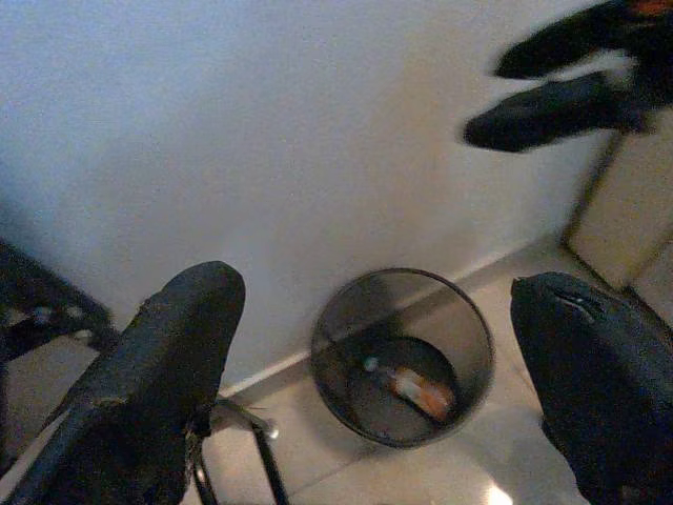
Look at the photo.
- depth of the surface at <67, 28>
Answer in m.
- Looks like 0.261 m.
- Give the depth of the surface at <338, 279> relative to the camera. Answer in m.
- Roughly 0.654 m.
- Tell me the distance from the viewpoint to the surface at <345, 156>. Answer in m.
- I'd say 0.460 m.
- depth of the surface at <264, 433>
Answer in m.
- Close to 0.753 m.
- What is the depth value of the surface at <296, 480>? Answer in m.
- Approximately 0.746 m.
